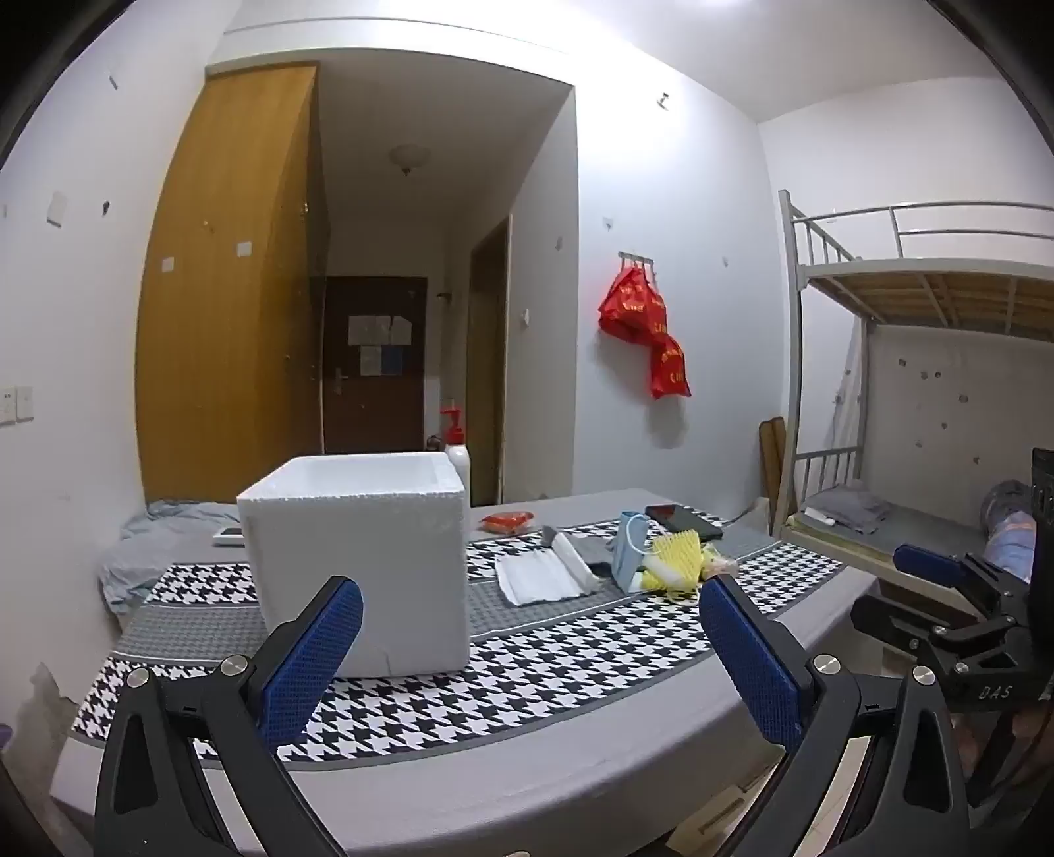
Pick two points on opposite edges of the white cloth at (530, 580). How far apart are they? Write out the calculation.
Actual size ≈ 10.5 cm
Opposite edges: (502, 592), (582, 560)
Size in pixels = √((582 − 502)² + (592 − 560)²) = 86 px
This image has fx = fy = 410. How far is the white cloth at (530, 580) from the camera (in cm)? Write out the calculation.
Depth = focal length × actual size ÷ size in pixels = 410 × 10.5 ÷ 86 = 50.1 cm
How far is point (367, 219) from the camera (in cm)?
326.1
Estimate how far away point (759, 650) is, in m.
0.07
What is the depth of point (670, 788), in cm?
22.6
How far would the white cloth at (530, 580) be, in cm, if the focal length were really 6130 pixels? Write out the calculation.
Depth = focal length × actual size ÷ size in pixels = 6130 × 10.5 ÷ 86 = 748.4 cm
